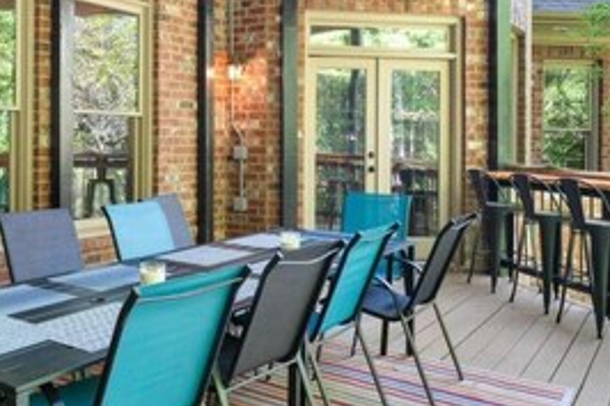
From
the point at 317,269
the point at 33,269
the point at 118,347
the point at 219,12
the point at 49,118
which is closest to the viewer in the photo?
the point at 118,347

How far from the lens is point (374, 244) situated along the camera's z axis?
9.35 ft

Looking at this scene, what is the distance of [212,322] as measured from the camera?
6.23ft

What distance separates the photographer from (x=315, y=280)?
93.7 inches

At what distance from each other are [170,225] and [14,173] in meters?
1.28

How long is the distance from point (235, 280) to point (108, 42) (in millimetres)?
3672

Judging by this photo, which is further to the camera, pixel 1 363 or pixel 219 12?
pixel 219 12

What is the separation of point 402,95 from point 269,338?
4.48m

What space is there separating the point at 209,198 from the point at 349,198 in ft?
5.37

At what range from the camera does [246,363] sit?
2.28 meters

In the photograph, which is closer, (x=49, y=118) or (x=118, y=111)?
(x=49, y=118)

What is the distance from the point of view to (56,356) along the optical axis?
173 cm

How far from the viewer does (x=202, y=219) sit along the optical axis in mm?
5870

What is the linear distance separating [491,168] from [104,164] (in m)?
3.62

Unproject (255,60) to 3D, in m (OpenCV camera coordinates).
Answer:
(-0.47, -1.30, 6.00)

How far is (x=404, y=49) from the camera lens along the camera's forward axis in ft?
20.9

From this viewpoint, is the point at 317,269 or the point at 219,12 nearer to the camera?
the point at 317,269

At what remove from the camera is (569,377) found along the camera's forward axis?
395 centimetres

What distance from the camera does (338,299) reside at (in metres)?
2.88

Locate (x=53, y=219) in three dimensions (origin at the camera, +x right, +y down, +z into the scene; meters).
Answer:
(-1.21, 0.08, 3.06)

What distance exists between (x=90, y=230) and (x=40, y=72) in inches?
49.0

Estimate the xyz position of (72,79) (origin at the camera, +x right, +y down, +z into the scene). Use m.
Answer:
(-1.60, -0.85, 4.33)

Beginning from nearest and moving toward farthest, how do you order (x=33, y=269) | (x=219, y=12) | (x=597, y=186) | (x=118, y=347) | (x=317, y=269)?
1. (x=118, y=347)
2. (x=317, y=269)
3. (x=33, y=269)
4. (x=597, y=186)
5. (x=219, y=12)
